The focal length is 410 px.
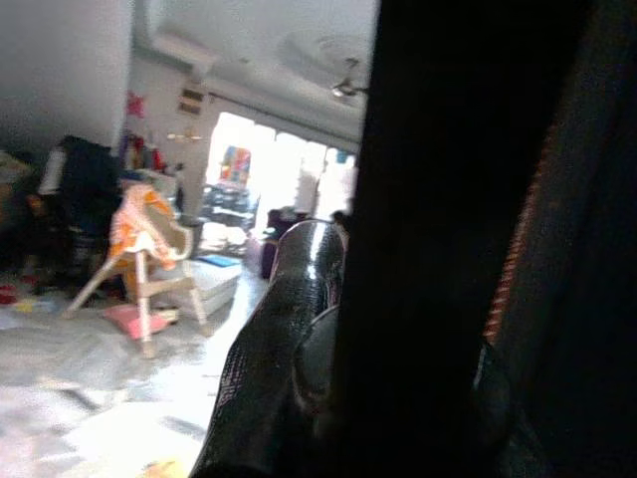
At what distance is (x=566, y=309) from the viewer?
2.424 ft

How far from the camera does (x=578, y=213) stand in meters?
0.740

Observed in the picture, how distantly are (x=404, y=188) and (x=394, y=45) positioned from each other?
0.59 inches

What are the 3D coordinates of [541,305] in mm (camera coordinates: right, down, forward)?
(404, 128, 738)

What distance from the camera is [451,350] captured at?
0.171ft

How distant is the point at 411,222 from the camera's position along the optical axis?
4.7 cm

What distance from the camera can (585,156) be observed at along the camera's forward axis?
74.6 cm

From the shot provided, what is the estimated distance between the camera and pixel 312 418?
0.060 metres

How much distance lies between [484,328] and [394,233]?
18 millimetres

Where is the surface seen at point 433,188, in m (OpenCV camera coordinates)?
(0.013, -0.005, 0.045)

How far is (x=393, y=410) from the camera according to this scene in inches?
2.17

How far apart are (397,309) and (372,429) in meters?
0.018

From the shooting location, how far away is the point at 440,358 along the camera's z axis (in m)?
0.053

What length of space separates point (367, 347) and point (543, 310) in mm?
805

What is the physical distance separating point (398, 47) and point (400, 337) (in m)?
0.034

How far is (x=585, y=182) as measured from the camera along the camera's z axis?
742mm

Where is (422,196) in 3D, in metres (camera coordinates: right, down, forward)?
(0.011, -0.004, 0.046)
